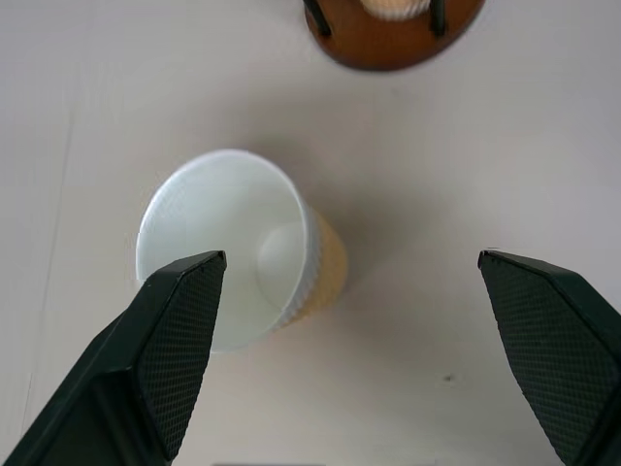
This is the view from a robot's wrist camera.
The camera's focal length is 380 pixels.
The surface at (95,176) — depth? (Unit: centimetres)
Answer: 29.7
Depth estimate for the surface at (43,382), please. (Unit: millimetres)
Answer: 292
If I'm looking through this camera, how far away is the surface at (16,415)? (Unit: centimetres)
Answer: 29.9
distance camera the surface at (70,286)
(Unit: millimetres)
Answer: 294
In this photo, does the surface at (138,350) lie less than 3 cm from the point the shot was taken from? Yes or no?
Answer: no
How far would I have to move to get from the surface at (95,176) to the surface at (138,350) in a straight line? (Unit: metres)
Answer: 0.284
